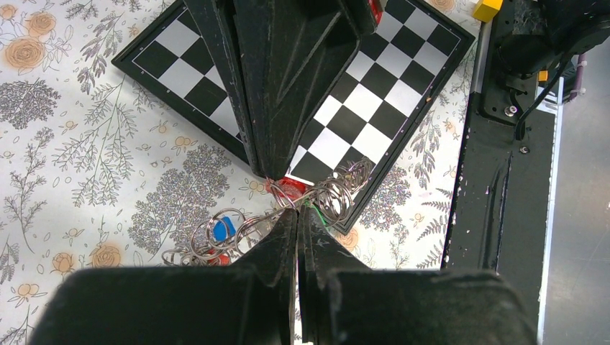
Please give distance of point (448, 143) from point (512, 75). Report lengths in mm. Answer: roughly 132 mm
depth from camera for point (531, 146)
Report lengths in mm. Answer: That's 399 mm.
In this picture, how far from the camera is point (380, 132) in mm? Answer: Maybe 357 mm.
Between point (448, 143) and point (124, 62), which is nearer the lens? Answer: point (124, 62)
